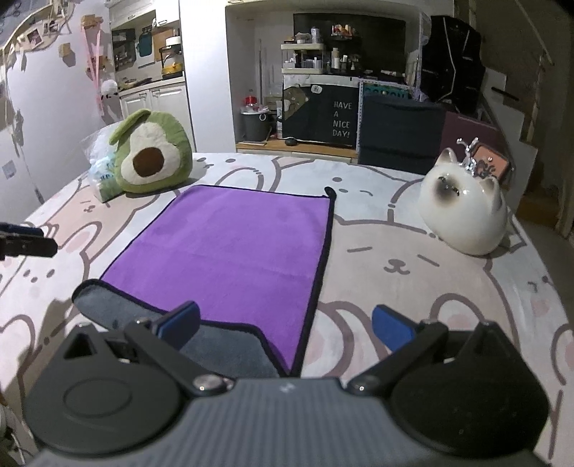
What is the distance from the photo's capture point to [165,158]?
0.479 meters

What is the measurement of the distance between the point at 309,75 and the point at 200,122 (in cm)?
104.6

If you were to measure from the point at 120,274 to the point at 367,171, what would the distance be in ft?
1.698

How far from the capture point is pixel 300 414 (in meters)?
0.047

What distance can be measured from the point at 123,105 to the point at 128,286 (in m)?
2.864

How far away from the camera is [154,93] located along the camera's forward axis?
203.7 centimetres

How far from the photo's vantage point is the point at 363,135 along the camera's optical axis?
1.068 meters

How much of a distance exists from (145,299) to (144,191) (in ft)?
0.994

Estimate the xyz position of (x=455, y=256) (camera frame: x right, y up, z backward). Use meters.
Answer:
(0.251, -0.018, -0.341)

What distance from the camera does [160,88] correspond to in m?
1.991

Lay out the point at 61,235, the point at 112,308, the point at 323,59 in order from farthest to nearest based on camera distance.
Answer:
the point at 323,59 → the point at 61,235 → the point at 112,308

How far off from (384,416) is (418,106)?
120.6 cm

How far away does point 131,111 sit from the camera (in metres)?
2.205

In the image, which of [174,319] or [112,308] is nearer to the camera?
[174,319]

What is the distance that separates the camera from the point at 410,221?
1.350ft

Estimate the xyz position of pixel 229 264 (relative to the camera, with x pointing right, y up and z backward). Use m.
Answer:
(-0.074, -0.026, -0.337)

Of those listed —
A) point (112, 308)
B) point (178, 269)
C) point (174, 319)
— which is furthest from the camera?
point (178, 269)

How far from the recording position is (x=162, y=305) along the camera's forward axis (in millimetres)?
285

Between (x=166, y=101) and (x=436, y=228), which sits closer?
(x=436, y=228)

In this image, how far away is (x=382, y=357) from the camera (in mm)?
235

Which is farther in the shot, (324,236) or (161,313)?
(324,236)

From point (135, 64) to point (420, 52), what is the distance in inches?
119.88

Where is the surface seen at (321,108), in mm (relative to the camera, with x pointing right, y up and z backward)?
(269, 1065, -1894)
